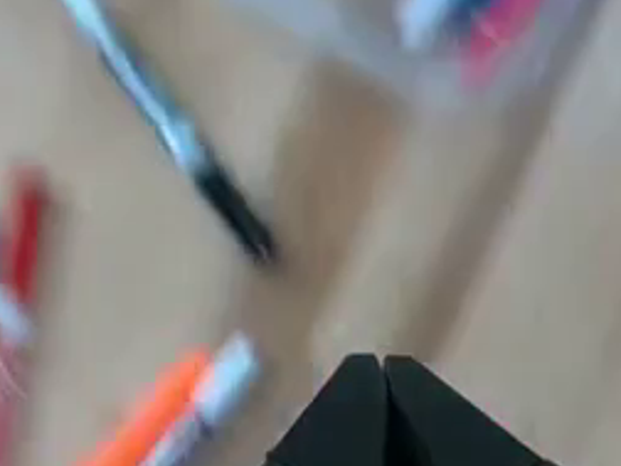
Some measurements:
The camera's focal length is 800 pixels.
**Question:** What distance separates the orange marker at column 141, row 445 from the camera? [inches] Just the number.
**Answer:** 11.4

**Question:** Not the pixel distance, the real one: how far is the orange marker at column 141, row 445 from the spot at column 422, row 398? [inches] Just the number.
**Answer:** 8.7

**Question:** How far back from the lens is the spot at column 393, row 297? [inches] Just the number.
**Answer:** 11.2

**Question:** Estimate the distance that separates the spot at column 284, row 314 and the spot at column 235, row 65. [inches] Just the number.
**Answer:** 3.7

**Question:** In this image, which is closer: the spot at column 422, row 398 or the spot at column 235, row 65?
**Answer:** spot at column 422, row 398

**Question:** Can you estimate how far the spot at column 287, row 380 is from the spot at column 210, row 304? [inches] Just the number.
**Answer:** 1.5

**Question:** 5 in — is the spot at column 210, row 304 closer than that to the camera?
**Answer:** nope

**Question:** What's the range from the camera to the spot at column 284, row 314? [inches] Just the number.
**Answer:** 11.4

